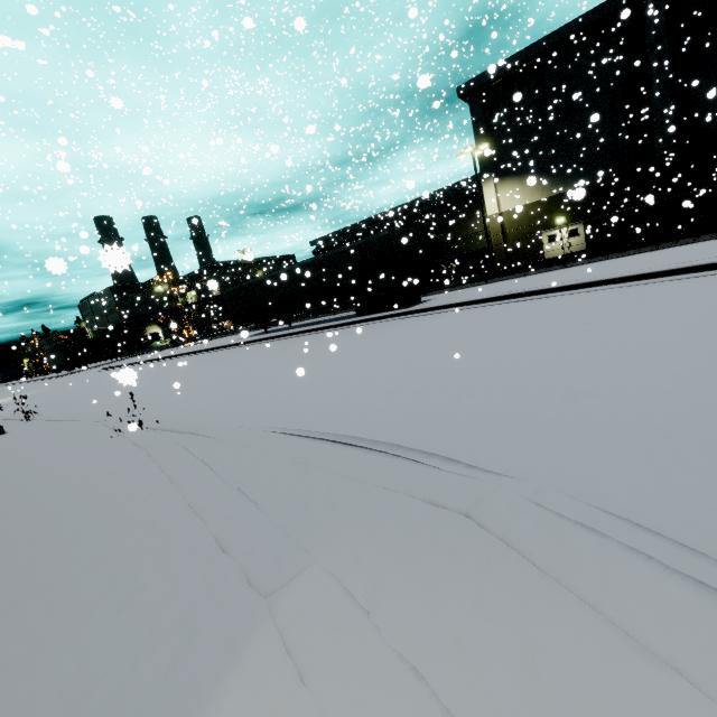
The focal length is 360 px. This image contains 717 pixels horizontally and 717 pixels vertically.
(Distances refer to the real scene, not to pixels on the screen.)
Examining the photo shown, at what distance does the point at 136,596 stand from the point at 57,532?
1661 millimetres

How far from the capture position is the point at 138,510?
309 cm

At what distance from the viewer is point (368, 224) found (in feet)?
167

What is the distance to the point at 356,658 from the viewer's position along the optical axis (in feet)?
4.45

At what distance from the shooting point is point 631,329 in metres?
5.64

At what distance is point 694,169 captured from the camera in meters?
24.1

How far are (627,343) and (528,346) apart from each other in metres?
1.41

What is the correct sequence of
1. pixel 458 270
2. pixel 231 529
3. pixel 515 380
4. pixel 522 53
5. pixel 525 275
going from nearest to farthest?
pixel 231 529 < pixel 515 380 < pixel 525 275 < pixel 522 53 < pixel 458 270

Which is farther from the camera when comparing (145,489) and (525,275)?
(525,275)

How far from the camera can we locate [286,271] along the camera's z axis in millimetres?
21469

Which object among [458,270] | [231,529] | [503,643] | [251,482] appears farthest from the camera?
[458,270]

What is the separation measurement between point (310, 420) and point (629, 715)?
14.4 feet

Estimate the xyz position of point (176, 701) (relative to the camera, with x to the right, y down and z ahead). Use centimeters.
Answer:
(-71, 133, 139)

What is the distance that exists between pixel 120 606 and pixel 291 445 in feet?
5.90

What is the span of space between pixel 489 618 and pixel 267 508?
168 centimetres

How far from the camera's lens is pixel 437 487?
2.29 meters

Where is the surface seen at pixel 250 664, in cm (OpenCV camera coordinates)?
(-44, 125, 146)

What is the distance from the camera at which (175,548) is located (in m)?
2.39

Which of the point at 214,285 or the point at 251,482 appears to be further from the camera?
the point at 214,285

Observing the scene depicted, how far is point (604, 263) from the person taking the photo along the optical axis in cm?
1456

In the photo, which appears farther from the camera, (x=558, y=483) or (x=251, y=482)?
(x=251, y=482)

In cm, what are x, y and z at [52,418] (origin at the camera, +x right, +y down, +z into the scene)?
(-842, 165, 985)

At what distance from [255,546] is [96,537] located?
5.17 feet
